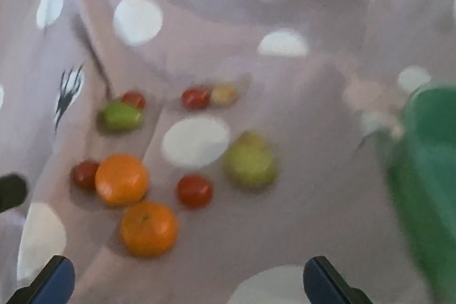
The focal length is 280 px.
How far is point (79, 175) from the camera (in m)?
0.247
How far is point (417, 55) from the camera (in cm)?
28.5
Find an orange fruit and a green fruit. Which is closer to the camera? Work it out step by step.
Orange fruit: pixel (148, 230), depth ≈ 19.4 cm
Green fruit: pixel (117, 115), depth ≈ 29.2 cm
Depths: 19.4 < 29.2
Closer to the camera: orange fruit
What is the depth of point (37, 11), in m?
0.350
